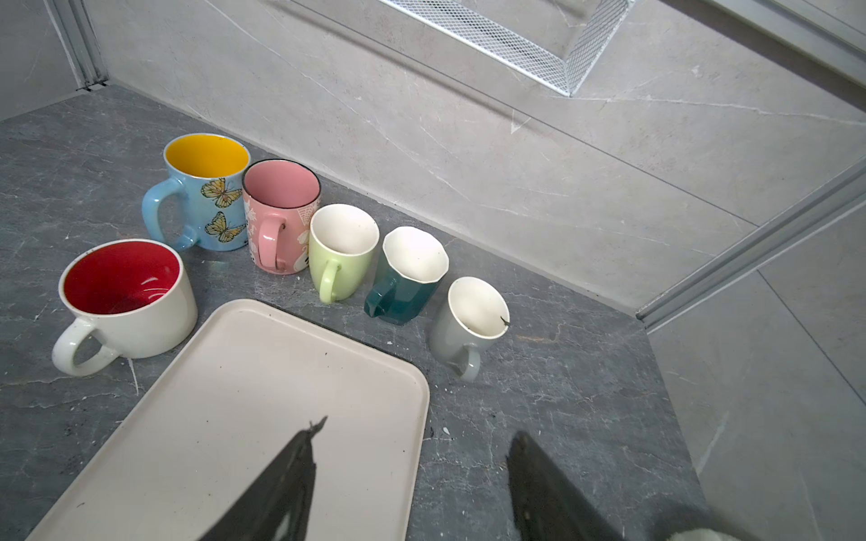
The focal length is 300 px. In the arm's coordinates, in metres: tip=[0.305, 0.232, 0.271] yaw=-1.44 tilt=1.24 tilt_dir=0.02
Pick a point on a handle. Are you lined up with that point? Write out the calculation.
Handle: at (67, 344)
Going straight down, the gripper lands at: (329, 530)
Offset right in the picture ≈ -0.234 m
Offset up in the picture ≈ 0.096 m
Picture right, in the arm's axes = (cos(yaw), sin(yaw)) = (cos(-1.44), sin(-1.44)) = (0.130, -0.991)
Picture up, in the arm's axes = (-sin(yaw), cos(yaw)) = (0.991, 0.130)
Move = offset right × picture right + offset up × picture up = -0.234 × (0.130, -0.991) + 0.096 × (0.991, 0.130) = (0.065, 0.244) m
Goal = tip + move = (0.305, 0.232) + (0.065, 0.244) = (0.370, 0.476) m
Distance to move = √(0.065² + 0.244²) = 0.253 m
Lined up (within 0.02 m)? 0.253 ≥ 0.02, so no
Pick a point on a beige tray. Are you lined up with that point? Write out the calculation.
Beige tray: at (263, 373)
Going straight down, the gripper lands at: (329, 530)
Offset right in the picture ≈ -0.099 m
Offset up in the picture ≈ 0.125 m
Picture right, in the arm's axes = (cos(yaw), sin(yaw)) = (cos(-1.44), sin(-1.44)) = (0.130, -0.991)
Picture up, in the arm's axes = (-sin(yaw), cos(yaw)) = (0.991, 0.130)
Move = offset right × picture right + offset up × picture up = -0.099 × (0.130, -0.991) + 0.125 × (0.991, 0.130) = (0.111, 0.114) m
Goal = tip + move = (0.305, 0.232) + (0.111, 0.114) = (0.416, 0.346) m
Distance to move = √(0.111² + 0.114²) = 0.159 m
Lined up (within 0.02 m)? 0.159 ≥ 0.02, so no
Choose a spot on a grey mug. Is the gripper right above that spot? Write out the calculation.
Grey mug: at (464, 341)
Going straight down, the gripper lands at: (329, 530)
Offset right in the picture ≈ 0.112 m
Offset up in the picture ≈ 0.157 m
Picture right, in the arm's axes = (cos(yaw), sin(yaw)) = (cos(-1.44), sin(-1.44)) = (0.130, -0.991)
Picture up, in the arm's axes = (-sin(yaw), cos(yaw)) = (0.991, 0.130)
Move = offset right × picture right + offset up × picture up = 0.112 × (0.130, -0.991) + 0.157 × (0.991, 0.130) = (0.170, -0.091) m
Goal = tip + move = (0.305, 0.232) + (0.170, -0.091) = (0.475, 0.141) m
Distance to move = √(0.170² + (-0.091)²) = 0.193 m
Lined up (within 0.02 m)? 0.193 ≥ 0.02, so no
